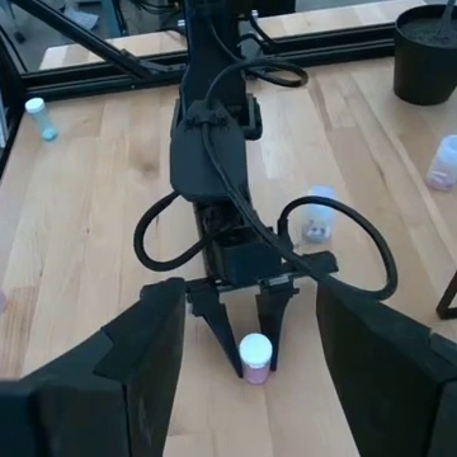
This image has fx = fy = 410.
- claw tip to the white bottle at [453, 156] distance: 45cm
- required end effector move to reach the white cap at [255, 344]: right 3cm, down 16cm and forward 19cm
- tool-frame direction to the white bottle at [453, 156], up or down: down
